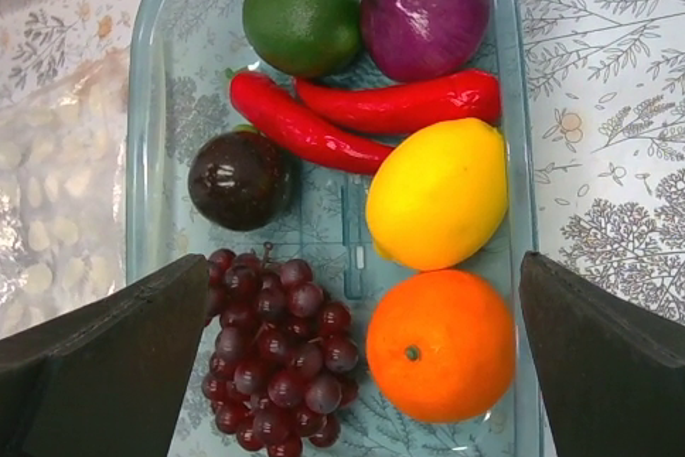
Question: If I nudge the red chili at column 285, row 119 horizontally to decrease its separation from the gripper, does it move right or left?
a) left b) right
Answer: b) right

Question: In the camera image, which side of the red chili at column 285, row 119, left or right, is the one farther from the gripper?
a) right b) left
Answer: b) left

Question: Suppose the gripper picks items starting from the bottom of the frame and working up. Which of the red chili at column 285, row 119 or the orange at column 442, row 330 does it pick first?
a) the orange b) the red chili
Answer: a) the orange

